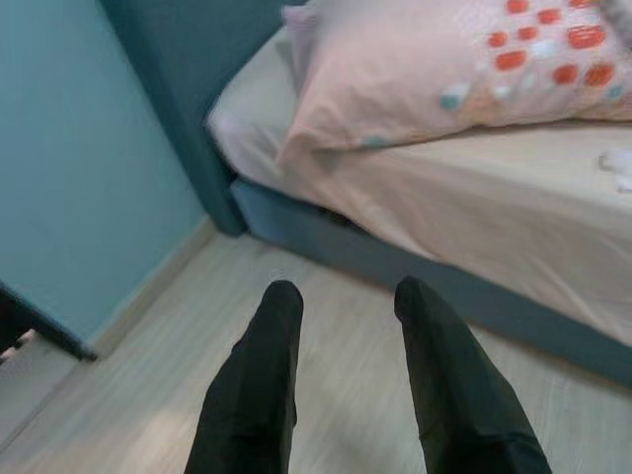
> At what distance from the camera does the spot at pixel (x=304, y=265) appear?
38.4 inches
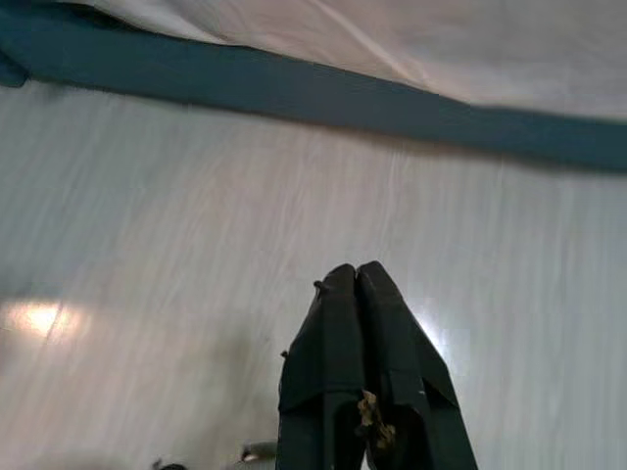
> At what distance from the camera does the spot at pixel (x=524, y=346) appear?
25.2 inches
